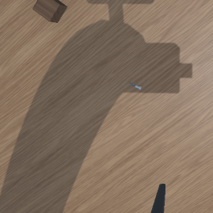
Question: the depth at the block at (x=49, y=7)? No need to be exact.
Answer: Roughly 37 cm

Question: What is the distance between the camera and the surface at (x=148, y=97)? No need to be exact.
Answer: Roughly 39 cm

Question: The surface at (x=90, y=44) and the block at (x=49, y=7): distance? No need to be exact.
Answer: Roughly 7 cm

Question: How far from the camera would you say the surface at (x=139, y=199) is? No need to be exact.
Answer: Roughly 43 cm

